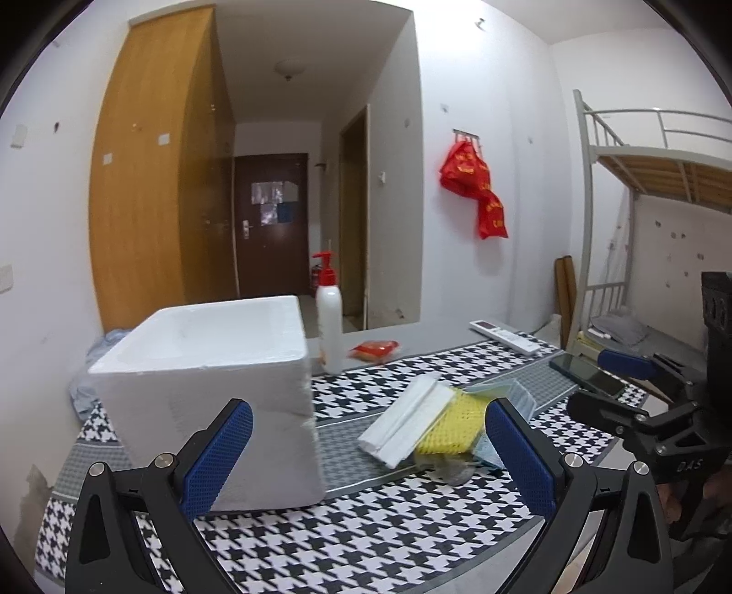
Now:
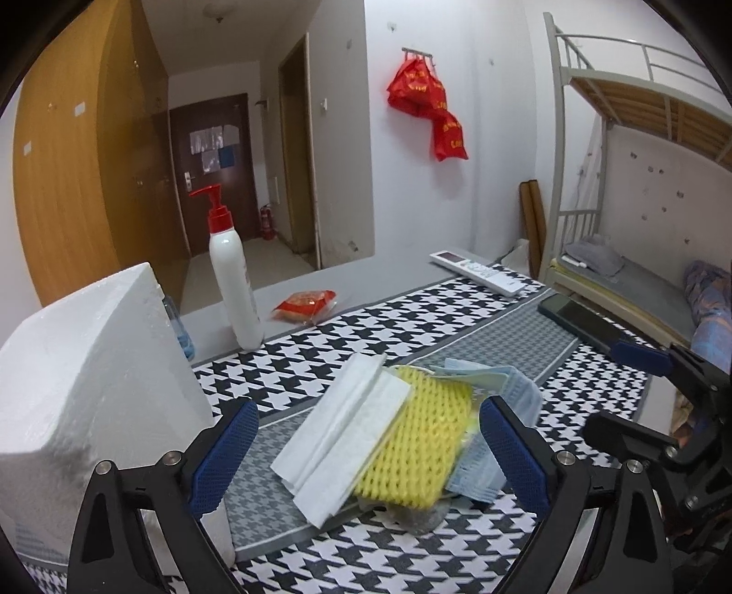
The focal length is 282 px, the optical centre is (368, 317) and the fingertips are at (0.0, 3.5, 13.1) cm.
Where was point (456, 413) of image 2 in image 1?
[481, 411]
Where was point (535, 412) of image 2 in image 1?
[530, 412]
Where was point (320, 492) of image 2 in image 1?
[397, 445]
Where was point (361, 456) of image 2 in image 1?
[423, 427]
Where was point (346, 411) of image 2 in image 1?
[415, 403]
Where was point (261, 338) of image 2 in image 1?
[342, 368]
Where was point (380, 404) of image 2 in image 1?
[436, 400]
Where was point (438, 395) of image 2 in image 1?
[470, 402]
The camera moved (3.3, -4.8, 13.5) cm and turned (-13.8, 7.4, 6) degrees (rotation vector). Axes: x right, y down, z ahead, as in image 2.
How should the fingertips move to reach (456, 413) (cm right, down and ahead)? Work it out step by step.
Match in image 1: (481, 411)
Lens distortion: noticeable, but triangulation still works here
Corrected for the turn = (481, 411) rotated by (13.8, -7.4, -6) degrees = (442, 328)
Shift in y = 328 − 413 = -85 px
Pixels from centre = 328 − 317 = 11 px
Depth = (focal length × move down − pixels from centre × move ahead) ÷ shift = (282 × (-4.8) − 11 × 13.5) ÷ (-85) = (-1353.6 − 148.5) ÷ (-85) = -1502.1 ÷ (-85) = 17.7 cm
Right of the camera ≈ 6.0 cm
Down from the camera ≈ 6.5 cm
Offset = (right, down, depth) − fingertips = (6.0, 6.5, 17.7) − (0.0, 3.5, 13.1) = (6.0, 3.0, 4.6) cm
If I closed now, would that point be between the fingertips? no
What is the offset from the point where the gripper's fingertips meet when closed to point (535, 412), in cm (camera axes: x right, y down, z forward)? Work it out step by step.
Match in image 1: (530, 412)
Lens distortion: noticeable, but triangulation still works here
Corrected for the turn = (530, 412) rotated by (13.8, -7.4, -6) degrees = (484, 324)
Shift in y = 324 − 412 = -88 px
Pixels from centre = 324 − 317 = 7 px
Depth = (focal length × move down − pixels from centre × move ahead) ÷ shift = (282 × (-4.8) − 7 × 13.5) ÷ (-88) = (-1353.6 − 94.5) ÷ (-88) = -1448.1 ÷ (-88) = 16.5 cm
Right of the camera ≈ 11.8 cm
Down from the camera ≈ 6.7 cm
Offset = (right, down, depth) − fingertips = (11.8, 6.7, 16.5) − (0.0, 3.5, 13.1) = (11.8, 3.2, 3.4) cm
If I closed now, would that point be between the fingertips? no
